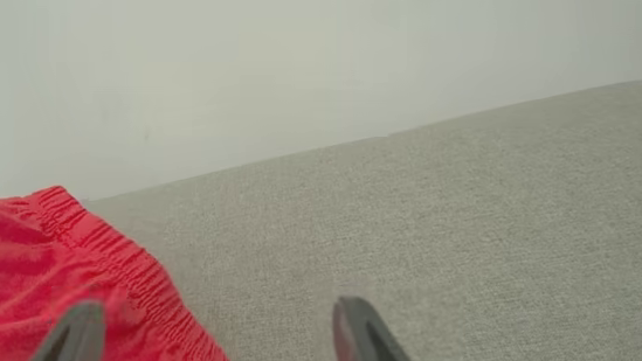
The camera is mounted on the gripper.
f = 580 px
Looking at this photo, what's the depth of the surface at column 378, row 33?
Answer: 60 centimetres
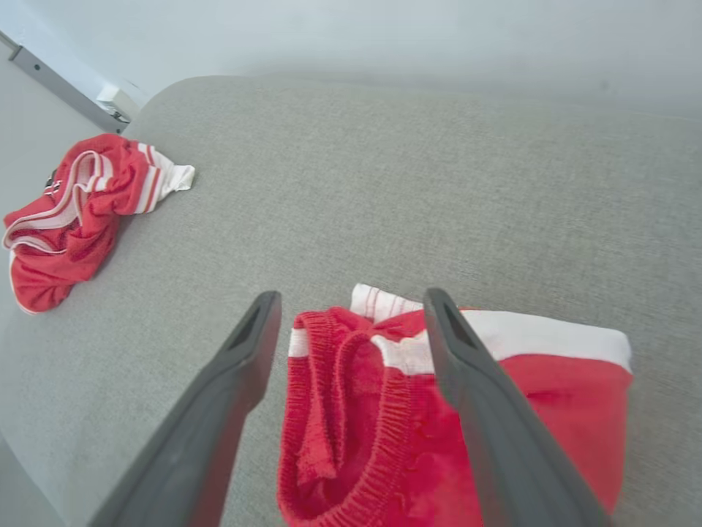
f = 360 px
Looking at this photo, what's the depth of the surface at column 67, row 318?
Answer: 38 centimetres
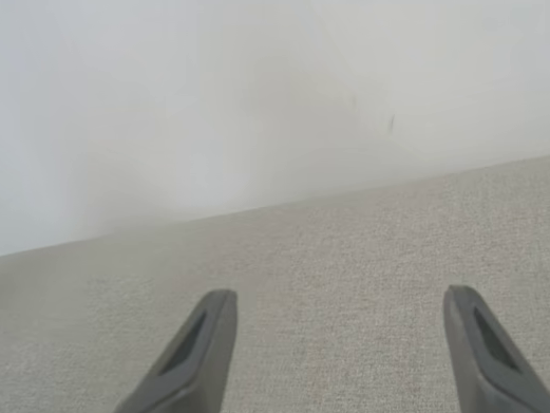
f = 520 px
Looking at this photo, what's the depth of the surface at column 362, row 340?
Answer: 27 centimetres
